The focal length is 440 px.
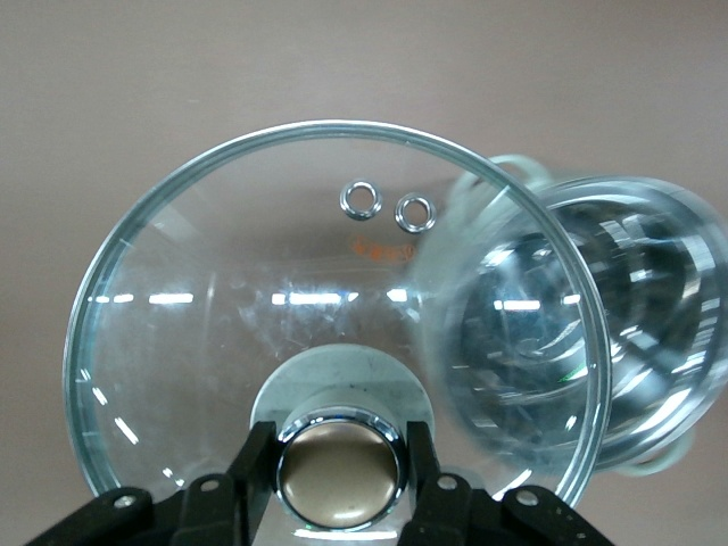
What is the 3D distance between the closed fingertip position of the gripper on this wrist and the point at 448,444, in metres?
0.154

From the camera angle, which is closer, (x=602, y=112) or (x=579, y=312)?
(x=579, y=312)

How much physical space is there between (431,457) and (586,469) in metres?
0.126

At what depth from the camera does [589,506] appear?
532mm

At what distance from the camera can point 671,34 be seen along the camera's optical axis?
1.331 ft

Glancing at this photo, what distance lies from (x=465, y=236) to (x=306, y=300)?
107 millimetres

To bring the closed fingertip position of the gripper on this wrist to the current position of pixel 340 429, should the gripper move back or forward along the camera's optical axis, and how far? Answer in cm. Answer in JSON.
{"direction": "back", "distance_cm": 2.4}

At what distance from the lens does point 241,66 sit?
0.384 metres

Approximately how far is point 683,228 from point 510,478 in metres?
0.237

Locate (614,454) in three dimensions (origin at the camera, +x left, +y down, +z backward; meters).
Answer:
(-0.214, 0.153, -0.378)

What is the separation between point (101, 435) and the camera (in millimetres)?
204

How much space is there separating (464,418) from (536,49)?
33.3 centimetres

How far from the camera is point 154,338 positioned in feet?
0.700

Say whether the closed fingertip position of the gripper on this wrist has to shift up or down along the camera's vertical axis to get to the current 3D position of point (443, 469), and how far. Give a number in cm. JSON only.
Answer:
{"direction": "down", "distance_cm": 6.3}

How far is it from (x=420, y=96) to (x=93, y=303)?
1.058 ft

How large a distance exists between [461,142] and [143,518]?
1.270ft

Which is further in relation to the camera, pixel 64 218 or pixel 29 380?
pixel 29 380

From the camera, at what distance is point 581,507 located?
0.531 metres

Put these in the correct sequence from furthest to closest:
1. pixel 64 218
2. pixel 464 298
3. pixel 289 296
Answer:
pixel 64 218 > pixel 464 298 > pixel 289 296

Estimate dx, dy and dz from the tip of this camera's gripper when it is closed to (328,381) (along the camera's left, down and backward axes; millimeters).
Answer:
(4, -23, -1)

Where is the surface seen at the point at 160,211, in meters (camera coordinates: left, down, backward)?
(0.094, -0.030, -0.199)

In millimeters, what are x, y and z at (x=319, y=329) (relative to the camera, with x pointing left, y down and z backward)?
(28, 29, -252)

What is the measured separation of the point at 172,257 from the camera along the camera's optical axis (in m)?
0.211

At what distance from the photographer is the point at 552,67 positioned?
0.405 m

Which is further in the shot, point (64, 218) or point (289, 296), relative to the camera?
point (64, 218)

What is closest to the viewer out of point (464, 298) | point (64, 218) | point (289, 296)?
point (289, 296)

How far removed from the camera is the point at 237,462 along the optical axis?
12.9 centimetres
